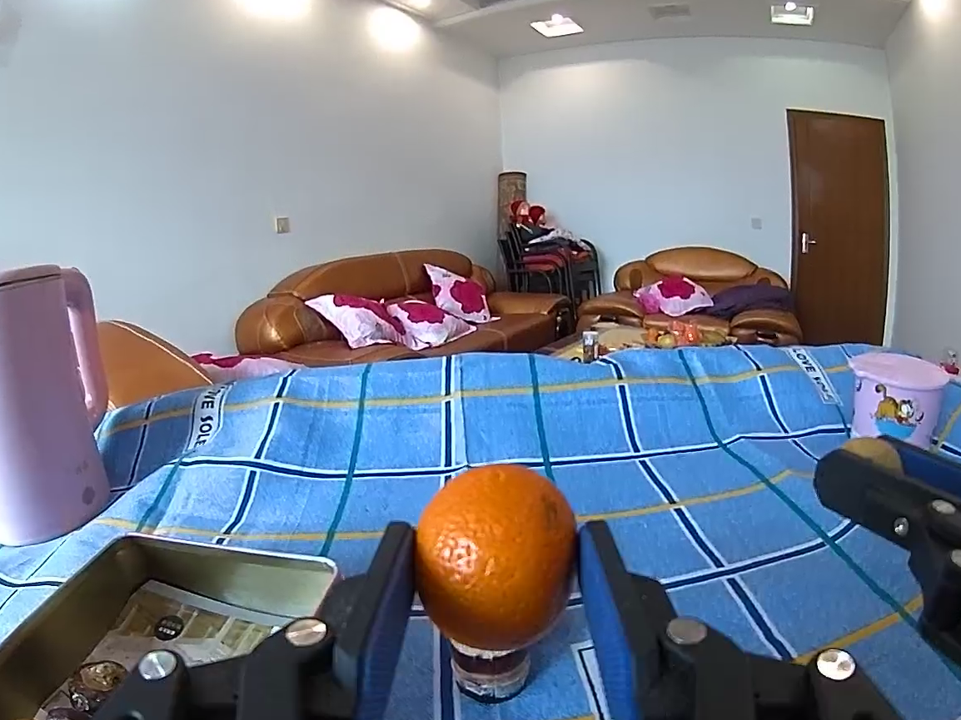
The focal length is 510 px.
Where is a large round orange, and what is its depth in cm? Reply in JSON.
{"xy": [495, 544], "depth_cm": 10.6}
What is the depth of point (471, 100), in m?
3.876
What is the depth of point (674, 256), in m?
3.667
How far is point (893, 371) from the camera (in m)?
0.350
